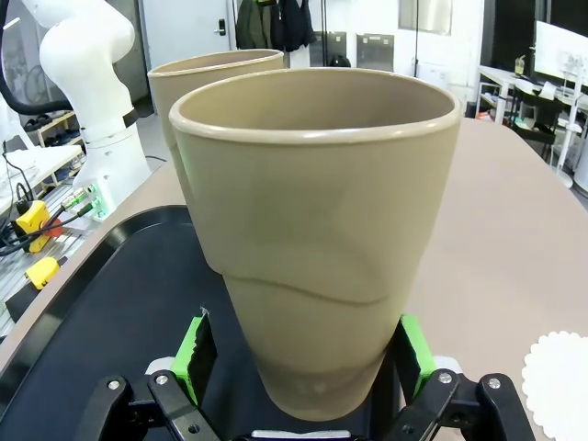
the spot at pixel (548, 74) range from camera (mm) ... 1880
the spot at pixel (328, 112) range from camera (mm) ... 120
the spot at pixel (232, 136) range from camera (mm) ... 63
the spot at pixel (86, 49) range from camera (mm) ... 377
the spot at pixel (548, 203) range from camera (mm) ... 326
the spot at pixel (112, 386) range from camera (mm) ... 87
